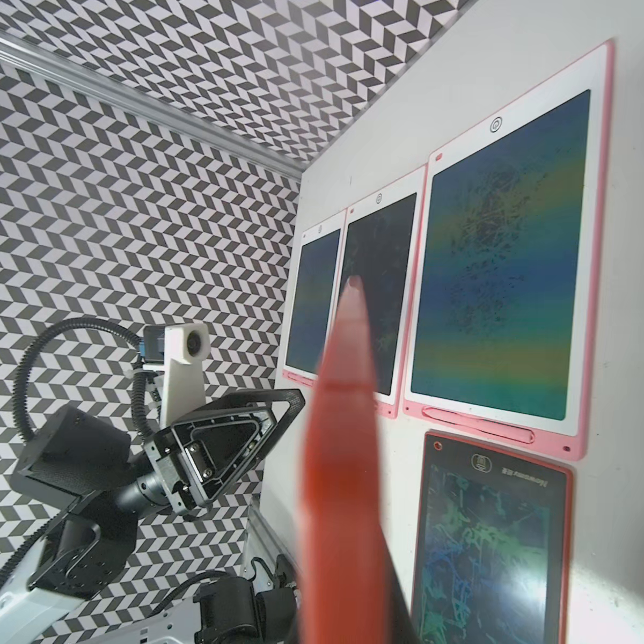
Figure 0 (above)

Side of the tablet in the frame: right.
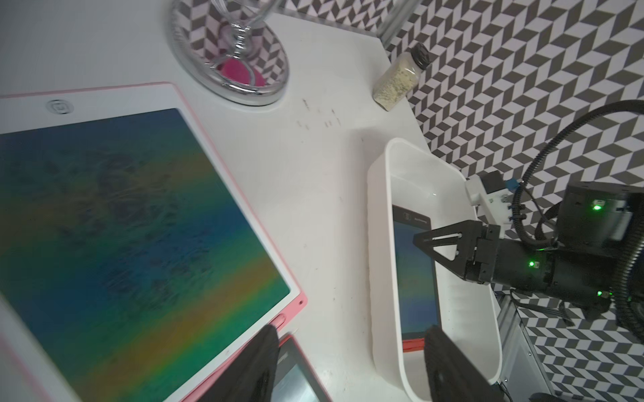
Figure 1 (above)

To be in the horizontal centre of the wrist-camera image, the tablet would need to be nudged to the right.
